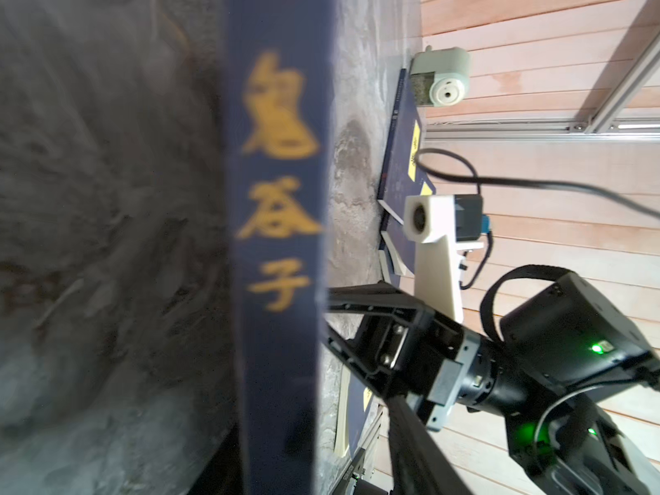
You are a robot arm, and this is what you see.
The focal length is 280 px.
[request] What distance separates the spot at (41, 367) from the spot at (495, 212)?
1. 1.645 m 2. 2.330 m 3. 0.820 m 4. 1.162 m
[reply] 3
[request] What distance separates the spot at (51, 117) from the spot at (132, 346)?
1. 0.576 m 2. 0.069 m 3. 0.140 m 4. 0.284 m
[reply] 2
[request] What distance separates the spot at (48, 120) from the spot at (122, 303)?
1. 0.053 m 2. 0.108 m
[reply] 1
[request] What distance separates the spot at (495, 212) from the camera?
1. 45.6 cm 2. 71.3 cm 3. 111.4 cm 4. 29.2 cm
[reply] 2
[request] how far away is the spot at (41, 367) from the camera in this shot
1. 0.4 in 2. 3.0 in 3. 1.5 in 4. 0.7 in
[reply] 2
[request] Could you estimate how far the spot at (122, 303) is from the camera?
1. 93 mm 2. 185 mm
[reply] 1
